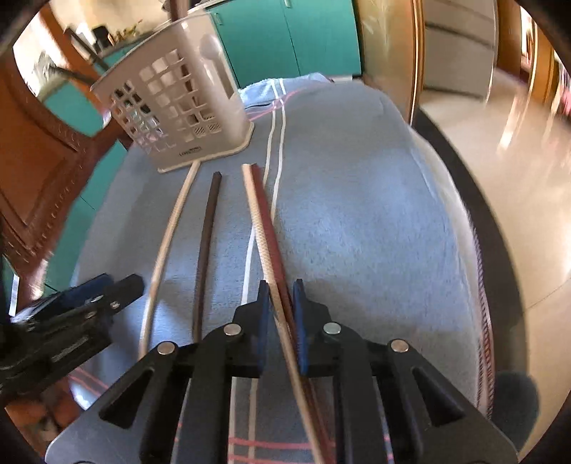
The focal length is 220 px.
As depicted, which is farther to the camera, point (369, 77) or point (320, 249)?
point (369, 77)

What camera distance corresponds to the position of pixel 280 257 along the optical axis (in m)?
0.142

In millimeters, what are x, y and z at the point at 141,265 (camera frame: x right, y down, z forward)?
(-130, 31, 171)

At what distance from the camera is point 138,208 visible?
219 mm

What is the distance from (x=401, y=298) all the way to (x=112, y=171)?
0.382 metres

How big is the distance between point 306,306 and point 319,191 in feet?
0.303

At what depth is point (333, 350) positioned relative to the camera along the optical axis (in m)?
0.070

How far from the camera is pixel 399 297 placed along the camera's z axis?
10.4 centimetres

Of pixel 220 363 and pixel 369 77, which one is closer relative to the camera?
pixel 220 363

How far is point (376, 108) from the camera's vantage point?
0.178 m

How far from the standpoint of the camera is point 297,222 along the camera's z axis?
0.498 feet

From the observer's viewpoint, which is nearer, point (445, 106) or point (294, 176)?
point (294, 176)

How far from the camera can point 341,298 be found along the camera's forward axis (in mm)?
117

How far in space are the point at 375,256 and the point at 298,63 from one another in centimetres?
147.0

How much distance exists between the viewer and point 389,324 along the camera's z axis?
9.9 cm

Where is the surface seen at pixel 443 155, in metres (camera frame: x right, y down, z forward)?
(0.653, -0.309, 0.681)

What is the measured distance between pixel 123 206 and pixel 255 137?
0.607 ft

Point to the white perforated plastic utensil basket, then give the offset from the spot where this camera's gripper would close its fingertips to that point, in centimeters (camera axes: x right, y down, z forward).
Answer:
[178, 107], offset (-10.1, -15.6, 4.1)
